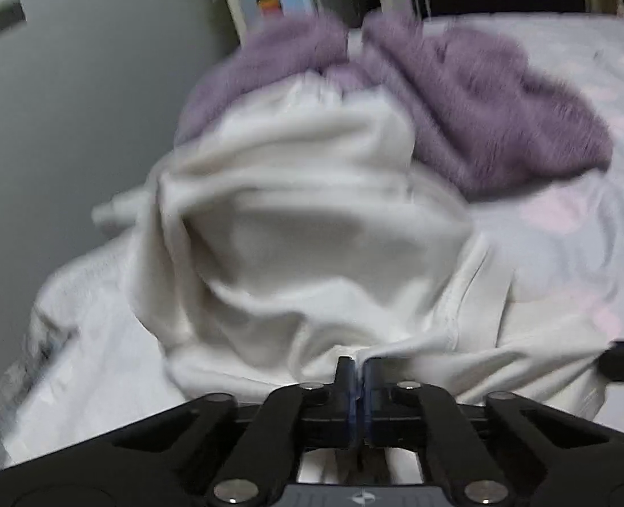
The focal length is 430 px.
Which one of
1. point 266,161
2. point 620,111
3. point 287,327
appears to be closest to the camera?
point 287,327

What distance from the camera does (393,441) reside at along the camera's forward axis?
0.096 m

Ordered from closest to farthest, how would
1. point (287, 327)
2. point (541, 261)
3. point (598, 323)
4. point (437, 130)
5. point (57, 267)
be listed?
1. point (287, 327)
2. point (598, 323)
3. point (541, 261)
4. point (437, 130)
5. point (57, 267)

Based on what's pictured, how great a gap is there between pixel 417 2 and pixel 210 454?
8.320 ft

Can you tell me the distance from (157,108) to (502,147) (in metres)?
1.585

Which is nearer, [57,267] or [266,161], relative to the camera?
[266,161]

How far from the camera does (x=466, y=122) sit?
39.1 centimetres

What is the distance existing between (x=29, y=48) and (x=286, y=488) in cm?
156.3

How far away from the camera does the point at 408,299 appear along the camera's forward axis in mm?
184

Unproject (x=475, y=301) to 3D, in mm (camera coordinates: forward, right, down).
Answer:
(177, 72, 21)

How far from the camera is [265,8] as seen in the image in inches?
135.68

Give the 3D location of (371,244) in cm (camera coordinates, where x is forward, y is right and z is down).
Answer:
(18.6, 2.6, -0.4)

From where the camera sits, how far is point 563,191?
1.272 ft

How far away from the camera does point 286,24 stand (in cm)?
51.9

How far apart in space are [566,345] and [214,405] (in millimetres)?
143

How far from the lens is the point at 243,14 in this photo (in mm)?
1704

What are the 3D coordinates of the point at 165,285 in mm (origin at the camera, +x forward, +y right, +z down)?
(199, -72, 15)

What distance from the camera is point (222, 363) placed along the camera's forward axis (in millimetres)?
195

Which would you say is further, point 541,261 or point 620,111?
point 620,111

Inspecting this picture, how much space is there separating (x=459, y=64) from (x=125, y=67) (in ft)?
4.763

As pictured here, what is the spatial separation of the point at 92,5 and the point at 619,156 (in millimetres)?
1685

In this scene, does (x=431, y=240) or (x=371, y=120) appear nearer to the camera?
(x=431, y=240)

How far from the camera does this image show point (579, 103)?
433mm
